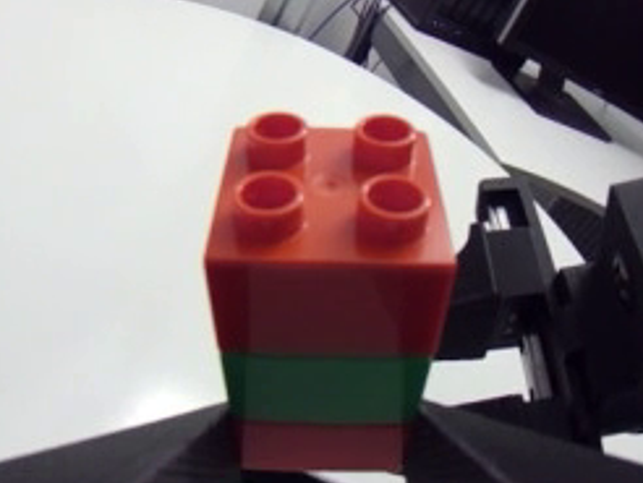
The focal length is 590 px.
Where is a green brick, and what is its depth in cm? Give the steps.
Position in the image: (325, 390)
Edges: (227, 386), (418, 392)
Size in pixels = √((418 − 227)² + (392 − 386)²) = 191 px
Physical size ≈ 3.0 cm
Depth = focal length × physical size ÷ size in pixels = 590 × 3.0 ÷ 191 = 9.3 cm
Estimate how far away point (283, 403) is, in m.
0.092
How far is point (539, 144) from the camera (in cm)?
107.6
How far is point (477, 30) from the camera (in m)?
1.291
